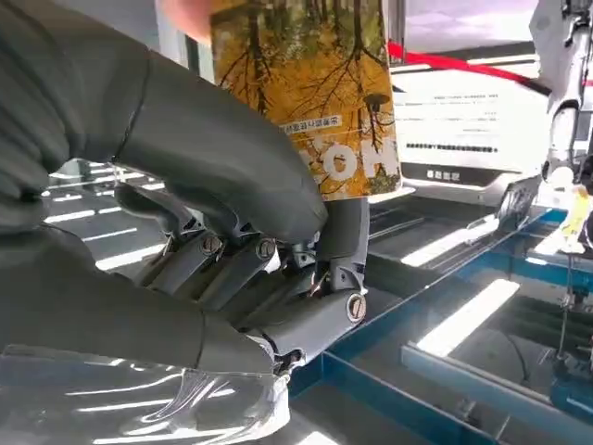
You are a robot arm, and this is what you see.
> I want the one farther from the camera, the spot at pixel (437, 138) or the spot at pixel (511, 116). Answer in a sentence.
Of the spot at pixel (437, 138) and the spot at pixel (511, 116), the one farther from the camera is the spot at pixel (437, 138).
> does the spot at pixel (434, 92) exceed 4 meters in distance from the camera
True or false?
True
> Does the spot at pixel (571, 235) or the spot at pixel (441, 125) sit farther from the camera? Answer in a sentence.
Comparing how far the spot at pixel (571, 235) and the spot at pixel (441, 125) are from the camera, the farther is the spot at pixel (441, 125).
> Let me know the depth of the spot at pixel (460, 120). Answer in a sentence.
From where the picture was taken, the spot at pixel (460, 120) is about 7.21 meters away.
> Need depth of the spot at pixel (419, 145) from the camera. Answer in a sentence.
Relative to the camera, the spot at pixel (419, 145) sits at a depth of 7.96 meters.
